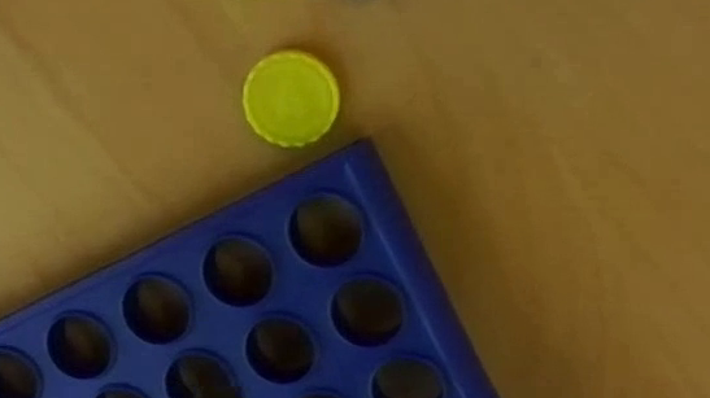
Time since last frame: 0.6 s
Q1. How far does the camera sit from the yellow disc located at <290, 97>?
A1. Approx. 313 mm

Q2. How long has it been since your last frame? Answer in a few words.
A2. 0.6 seconds

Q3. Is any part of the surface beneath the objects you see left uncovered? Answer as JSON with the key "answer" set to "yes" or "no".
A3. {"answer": "yes"}

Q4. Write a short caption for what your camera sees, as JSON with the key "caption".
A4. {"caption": "A game grid and a loose playing piece on a wooden surface"}

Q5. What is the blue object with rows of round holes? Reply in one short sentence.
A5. It looks like a Connect Four game grid.

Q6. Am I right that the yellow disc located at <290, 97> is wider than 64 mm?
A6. No

